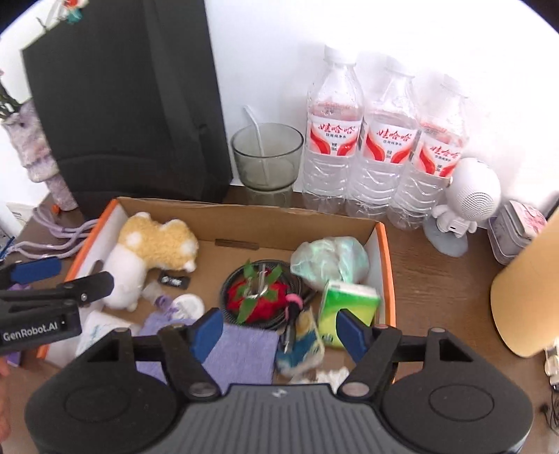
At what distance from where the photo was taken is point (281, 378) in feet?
0.747

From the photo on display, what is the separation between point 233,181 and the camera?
389mm

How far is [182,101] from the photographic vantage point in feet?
0.684

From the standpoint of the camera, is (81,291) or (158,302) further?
(158,302)

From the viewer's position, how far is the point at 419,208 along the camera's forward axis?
30.4 centimetres

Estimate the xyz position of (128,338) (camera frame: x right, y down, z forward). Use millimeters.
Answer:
(-53, 30, 76)

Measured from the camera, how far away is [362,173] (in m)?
0.283

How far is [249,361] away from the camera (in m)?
0.226

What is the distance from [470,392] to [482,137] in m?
0.343

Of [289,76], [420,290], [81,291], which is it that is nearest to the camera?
[81,291]

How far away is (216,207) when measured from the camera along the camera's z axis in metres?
0.274

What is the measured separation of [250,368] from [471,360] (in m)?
0.198

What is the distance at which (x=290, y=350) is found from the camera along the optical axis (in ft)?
0.744

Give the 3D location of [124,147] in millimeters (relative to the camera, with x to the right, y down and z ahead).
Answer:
(-174, -117, 236)

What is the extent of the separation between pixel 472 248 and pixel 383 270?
22.5cm

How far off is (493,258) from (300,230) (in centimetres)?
32.3

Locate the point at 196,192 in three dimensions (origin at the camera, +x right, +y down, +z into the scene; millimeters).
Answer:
(-97, -68, 285)

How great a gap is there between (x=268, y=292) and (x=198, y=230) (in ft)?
0.415

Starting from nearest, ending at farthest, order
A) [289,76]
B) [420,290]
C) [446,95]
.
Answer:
1. [446,95]
2. [289,76]
3. [420,290]

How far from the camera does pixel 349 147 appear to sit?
26.1cm

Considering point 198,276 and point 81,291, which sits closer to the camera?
point 81,291

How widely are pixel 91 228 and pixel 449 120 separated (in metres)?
0.499

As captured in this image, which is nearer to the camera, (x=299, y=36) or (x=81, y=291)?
(x=81, y=291)
